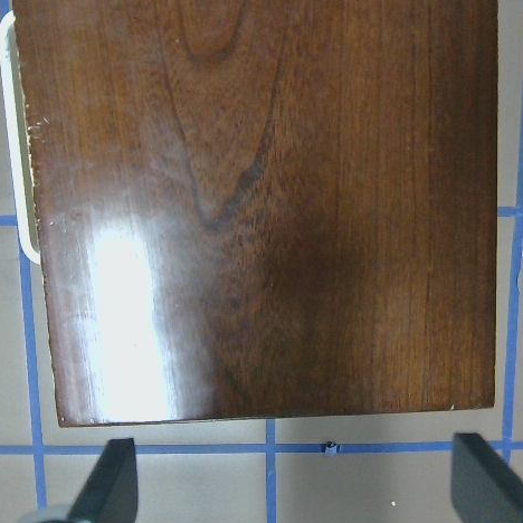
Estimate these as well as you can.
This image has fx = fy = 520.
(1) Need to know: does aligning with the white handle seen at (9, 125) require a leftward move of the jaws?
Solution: yep
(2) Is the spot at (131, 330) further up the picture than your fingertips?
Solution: yep
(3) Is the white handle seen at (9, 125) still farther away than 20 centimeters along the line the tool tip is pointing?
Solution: yep
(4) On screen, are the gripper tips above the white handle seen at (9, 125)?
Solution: nope
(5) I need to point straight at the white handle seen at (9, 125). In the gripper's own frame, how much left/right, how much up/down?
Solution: 23.7 centimeters to the left, 14.6 centimeters up
